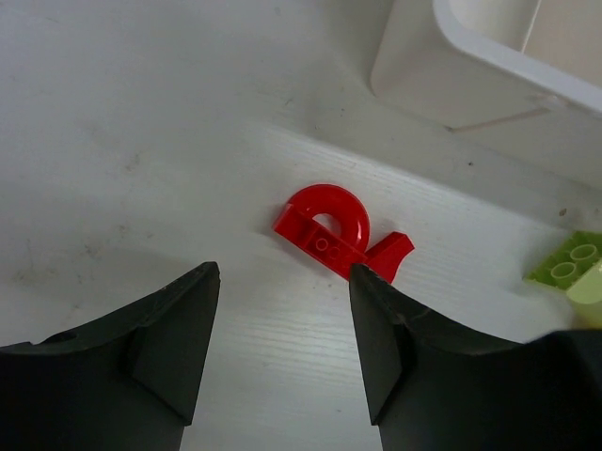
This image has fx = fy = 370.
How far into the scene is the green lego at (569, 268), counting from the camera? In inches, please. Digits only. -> 8.1
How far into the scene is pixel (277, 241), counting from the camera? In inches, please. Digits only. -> 7.8
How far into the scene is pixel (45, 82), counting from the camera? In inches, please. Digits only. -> 6.7
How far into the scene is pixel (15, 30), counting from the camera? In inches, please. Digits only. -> 6.6
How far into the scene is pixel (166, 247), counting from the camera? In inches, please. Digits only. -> 7.4
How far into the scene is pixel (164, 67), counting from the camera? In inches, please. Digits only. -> 7.0
